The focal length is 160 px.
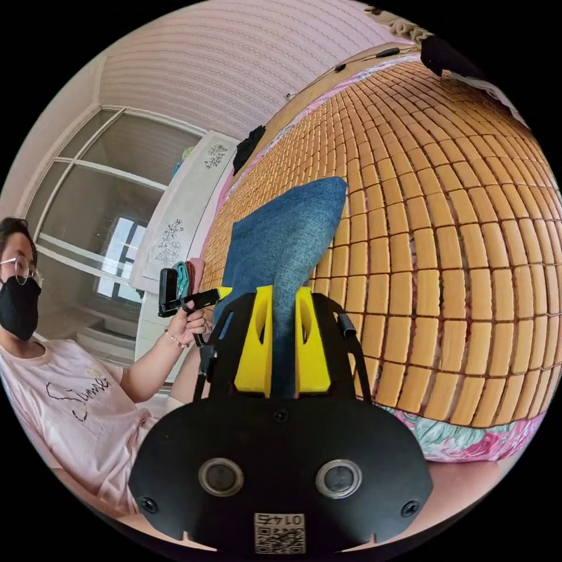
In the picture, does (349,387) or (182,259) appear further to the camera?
(182,259)

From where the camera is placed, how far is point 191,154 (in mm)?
1078

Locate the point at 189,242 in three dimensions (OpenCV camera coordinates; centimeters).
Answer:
(-75.0, -36.6, 119.2)

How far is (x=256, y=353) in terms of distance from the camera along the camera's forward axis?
7.2 centimetres

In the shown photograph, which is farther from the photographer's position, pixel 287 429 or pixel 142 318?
pixel 142 318

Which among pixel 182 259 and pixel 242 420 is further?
pixel 182 259

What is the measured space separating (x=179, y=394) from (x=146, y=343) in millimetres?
1228

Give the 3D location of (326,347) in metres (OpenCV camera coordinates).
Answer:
(0.021, 0.028, 0.074)

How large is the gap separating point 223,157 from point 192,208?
0.63 meters

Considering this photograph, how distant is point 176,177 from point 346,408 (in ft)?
5.54

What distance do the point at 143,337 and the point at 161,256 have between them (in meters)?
0.74

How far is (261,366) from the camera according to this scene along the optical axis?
0.217ft

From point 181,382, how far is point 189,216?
4.133 ft

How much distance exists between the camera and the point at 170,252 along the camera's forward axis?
3.647 ft

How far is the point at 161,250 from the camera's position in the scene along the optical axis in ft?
3.52

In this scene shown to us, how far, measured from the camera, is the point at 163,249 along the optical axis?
3.551 ft

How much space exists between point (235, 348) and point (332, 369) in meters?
0.04

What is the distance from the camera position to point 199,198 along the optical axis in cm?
118.8

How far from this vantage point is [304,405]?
47mm

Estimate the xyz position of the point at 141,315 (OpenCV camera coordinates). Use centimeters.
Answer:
(-122.3, 24.6, 111.5)

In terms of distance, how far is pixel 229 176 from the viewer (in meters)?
1.29
